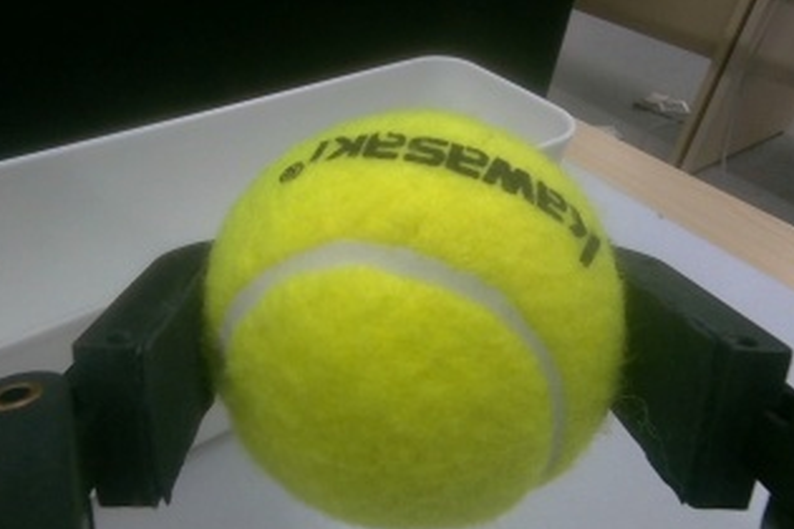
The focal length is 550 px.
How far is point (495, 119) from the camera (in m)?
0.278
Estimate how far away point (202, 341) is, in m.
0.073
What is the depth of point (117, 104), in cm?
111.0
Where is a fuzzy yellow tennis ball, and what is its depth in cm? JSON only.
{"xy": [417, 288], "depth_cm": 5.9}
